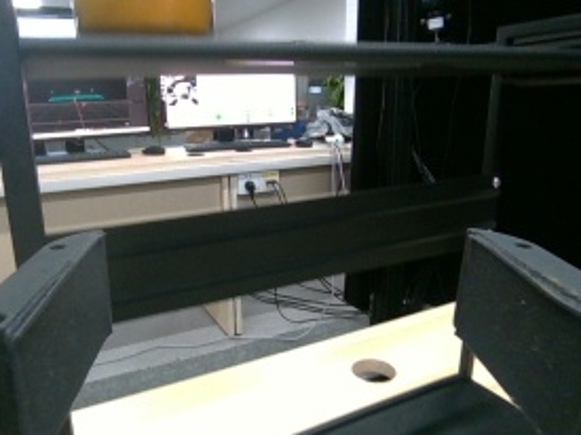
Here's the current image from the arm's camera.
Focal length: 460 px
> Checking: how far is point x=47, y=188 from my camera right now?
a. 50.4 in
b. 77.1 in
a
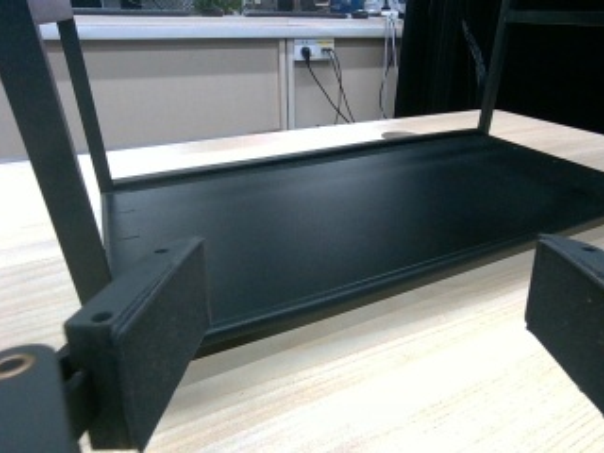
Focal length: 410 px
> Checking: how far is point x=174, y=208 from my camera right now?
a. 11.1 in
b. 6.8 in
a
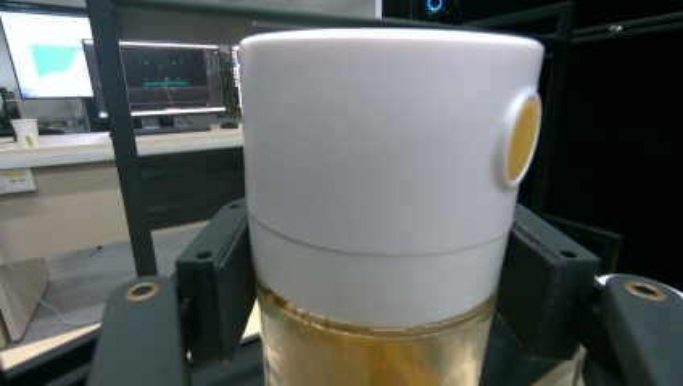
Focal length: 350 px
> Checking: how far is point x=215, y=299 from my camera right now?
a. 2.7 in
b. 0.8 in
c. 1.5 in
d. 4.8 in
a
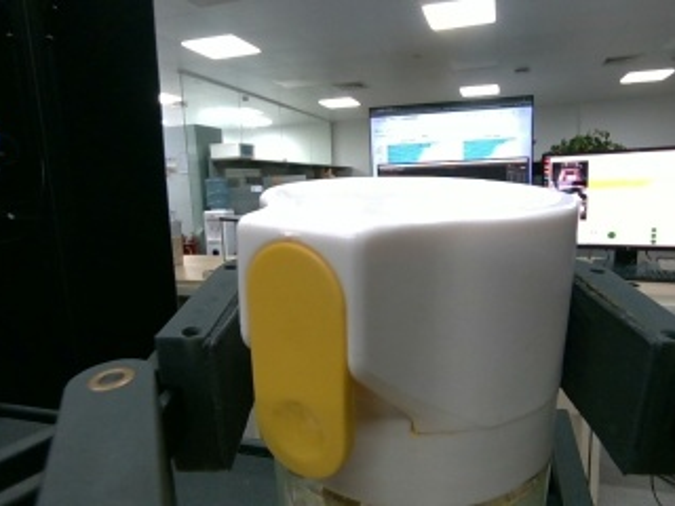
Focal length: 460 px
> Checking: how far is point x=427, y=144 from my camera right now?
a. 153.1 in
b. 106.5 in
a
